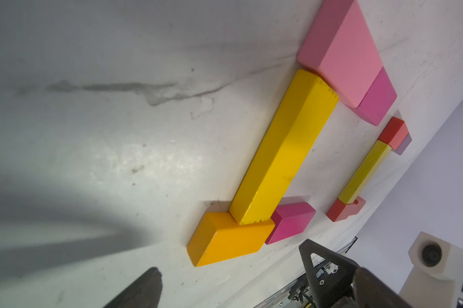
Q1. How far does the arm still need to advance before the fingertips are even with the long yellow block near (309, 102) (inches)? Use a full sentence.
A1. The forward distance from the fingertips along the gripper's pointing direction to the long yellow block near (309, 102) is 1.5 inches.

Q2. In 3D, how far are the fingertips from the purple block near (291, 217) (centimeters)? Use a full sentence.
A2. The separation between the fingertips and the purple block near (291, 217) measures 7.8 centimeters.

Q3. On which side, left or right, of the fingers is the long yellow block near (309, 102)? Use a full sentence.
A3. To reach the long yellow block near (309, 102), the hand has to go right.

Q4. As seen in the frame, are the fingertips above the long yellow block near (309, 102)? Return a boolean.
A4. False.

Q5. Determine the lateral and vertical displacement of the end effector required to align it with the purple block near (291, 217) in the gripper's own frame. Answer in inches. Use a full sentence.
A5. To center the purple block near (291, 217) on the tool axis, the gripper moves 1.1 inches to the right and 0.9 inches down.

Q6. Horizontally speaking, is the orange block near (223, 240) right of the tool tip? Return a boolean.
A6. false

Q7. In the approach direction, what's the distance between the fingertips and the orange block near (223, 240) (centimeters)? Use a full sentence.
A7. The forward offset of the orange block near (223, 240) from the gripper's fingertips along the tool axis is 2.5 centimeters.

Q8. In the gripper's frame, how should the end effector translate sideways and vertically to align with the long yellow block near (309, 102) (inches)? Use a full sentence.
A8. In the tool frame, pointing the fingers straight at the long yellow block near (309, 102) calls for a shift of 1.0 inches to the right and 2.8 inches up.

